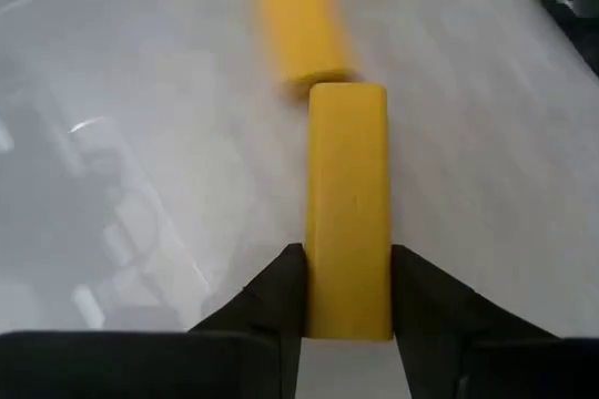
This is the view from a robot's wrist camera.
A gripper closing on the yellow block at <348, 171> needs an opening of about 23 mm.
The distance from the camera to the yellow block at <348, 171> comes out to 104 mm.
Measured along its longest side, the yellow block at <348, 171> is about 73 mm.
